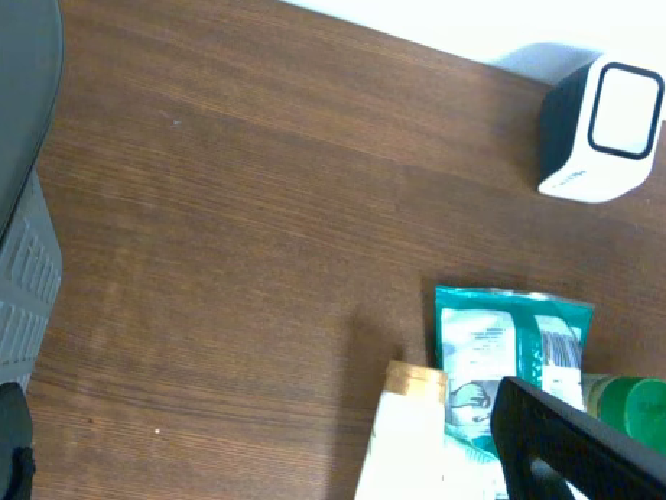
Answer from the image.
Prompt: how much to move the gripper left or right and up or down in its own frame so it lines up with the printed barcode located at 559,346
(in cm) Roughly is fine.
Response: right 26 centimeters, down 19 centimeters

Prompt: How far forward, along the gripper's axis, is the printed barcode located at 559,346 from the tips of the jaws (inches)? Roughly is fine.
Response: 10 inches

